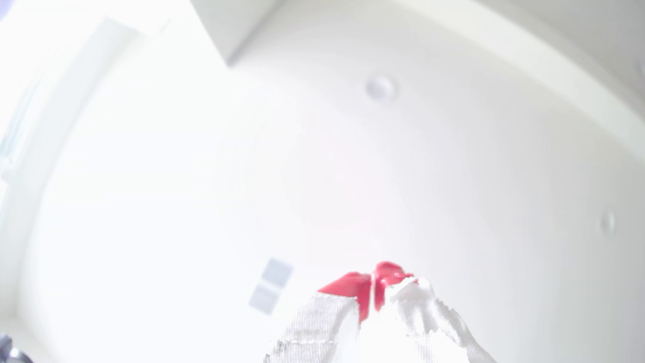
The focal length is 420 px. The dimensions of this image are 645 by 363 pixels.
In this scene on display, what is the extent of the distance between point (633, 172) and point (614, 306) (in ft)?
0.39

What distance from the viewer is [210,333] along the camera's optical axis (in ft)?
0.86

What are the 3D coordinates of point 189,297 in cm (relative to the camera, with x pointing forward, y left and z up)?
(26.8, 10.5, -7.6)

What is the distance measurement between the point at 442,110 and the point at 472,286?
0.418 ft

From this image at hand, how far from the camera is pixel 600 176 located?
10.96 inches

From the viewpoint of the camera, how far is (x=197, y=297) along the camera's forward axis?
0.879 feet

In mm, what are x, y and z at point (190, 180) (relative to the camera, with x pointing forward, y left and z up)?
(281, 106, 7)

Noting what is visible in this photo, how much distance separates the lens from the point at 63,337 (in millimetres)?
265

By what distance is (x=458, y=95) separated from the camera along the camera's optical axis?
29.0cm

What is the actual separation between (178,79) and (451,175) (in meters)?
0.22

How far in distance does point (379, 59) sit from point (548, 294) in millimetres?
218

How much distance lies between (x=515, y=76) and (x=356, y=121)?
137 mm

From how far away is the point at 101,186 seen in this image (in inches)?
11.15

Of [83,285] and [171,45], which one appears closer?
[83,285]

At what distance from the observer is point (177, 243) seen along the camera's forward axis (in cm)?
27.4

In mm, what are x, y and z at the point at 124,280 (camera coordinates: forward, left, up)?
(271, 164, -69)

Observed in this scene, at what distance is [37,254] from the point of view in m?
0.28

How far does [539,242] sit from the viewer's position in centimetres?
27.0

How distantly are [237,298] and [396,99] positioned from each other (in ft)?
0.58
